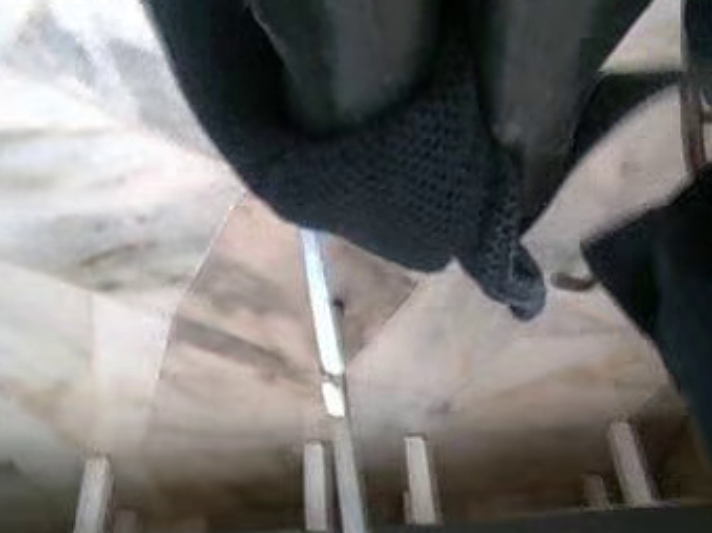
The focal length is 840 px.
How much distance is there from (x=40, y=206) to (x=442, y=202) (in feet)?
3.459

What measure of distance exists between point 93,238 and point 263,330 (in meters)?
0.298

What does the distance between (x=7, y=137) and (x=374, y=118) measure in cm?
98.3

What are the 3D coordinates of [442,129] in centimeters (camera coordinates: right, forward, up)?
(0.7, 6.9, 1.1)

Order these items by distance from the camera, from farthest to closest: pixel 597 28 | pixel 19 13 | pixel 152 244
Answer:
pixel 152 244, pixel 19 13, pixel 597 28

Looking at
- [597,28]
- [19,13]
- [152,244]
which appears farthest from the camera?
[152,244]

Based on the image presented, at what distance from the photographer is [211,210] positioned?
107.2 cm

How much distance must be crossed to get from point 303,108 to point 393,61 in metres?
0.010

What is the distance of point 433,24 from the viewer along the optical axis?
65 mm

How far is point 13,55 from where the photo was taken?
883 mm

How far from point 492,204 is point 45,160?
99.9 cm

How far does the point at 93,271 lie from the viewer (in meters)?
1.151

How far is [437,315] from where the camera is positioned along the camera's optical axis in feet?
4.114

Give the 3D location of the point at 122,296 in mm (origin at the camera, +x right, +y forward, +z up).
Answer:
(-327, 1196, -43)

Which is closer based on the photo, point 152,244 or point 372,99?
point 372,99

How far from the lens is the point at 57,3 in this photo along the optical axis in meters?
0.839

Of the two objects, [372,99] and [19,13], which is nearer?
[372,99]

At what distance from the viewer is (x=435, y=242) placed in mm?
79

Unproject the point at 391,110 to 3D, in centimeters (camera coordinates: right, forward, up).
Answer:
(0.3, 6.9, 1.3)

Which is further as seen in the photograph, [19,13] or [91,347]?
[91,347]

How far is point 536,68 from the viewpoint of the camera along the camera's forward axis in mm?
63

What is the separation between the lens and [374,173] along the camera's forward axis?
0.073 metres

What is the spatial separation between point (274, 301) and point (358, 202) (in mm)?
1153
